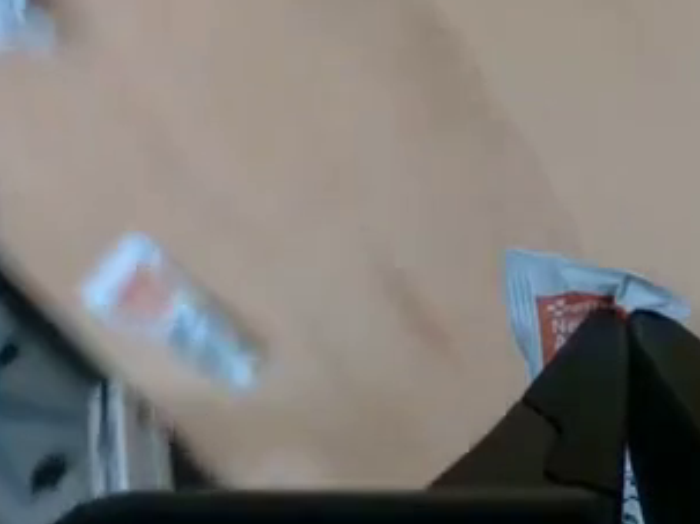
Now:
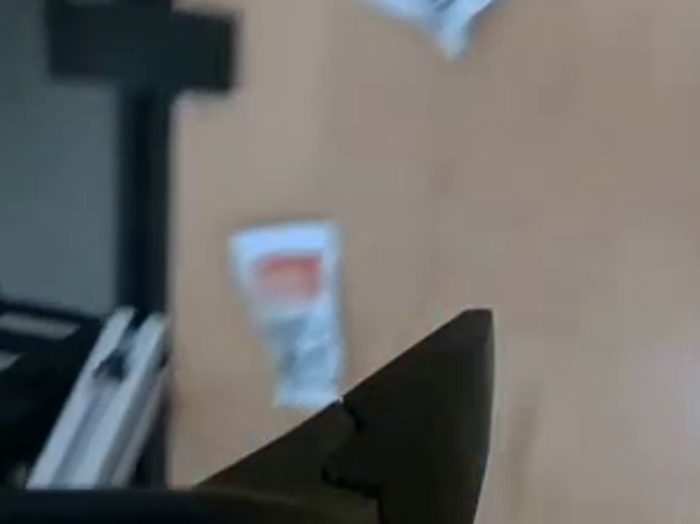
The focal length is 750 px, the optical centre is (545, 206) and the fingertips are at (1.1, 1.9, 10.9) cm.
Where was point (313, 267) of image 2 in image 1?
[148, 276]
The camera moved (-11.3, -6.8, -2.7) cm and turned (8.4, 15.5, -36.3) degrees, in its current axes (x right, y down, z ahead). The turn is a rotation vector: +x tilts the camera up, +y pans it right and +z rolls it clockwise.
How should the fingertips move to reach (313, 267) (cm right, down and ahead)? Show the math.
In image 1: (148, 276)
Lens distortion: small
Without the rotation = (148, 276) rotated by (-8.4, -15.5, 36.3) degrees = (-140, 32)
Parallax in x = -140 - 313 = -453 px
Pixels from centre = -140 - 545 = -685 px
Depth = (focal length * move right - pixels from centre * move ahead) / parallax = (750 * (-11.3) - (-685) * (-2.7)) / (-453) = (-8475 - 1849.5) / (-453) = -10324.5 / (-453) = 22.8 cm
Right of the camera = (x - centre x) * depth / focal length = (313 - 545) * 22.8 / 750 = -7.1 cm
Down from the camera = (y - centre y) * depth / focal length = (267 - 206) * 22.8 / 750 = 1.9 cm
Offset = (right, down, depth) - fingertips = (-7.1, 1.9, 22.8) - (1.1, 1.9, 10.9) = (-8.2, 0.0, 11.9) cm
Between the fingers? no
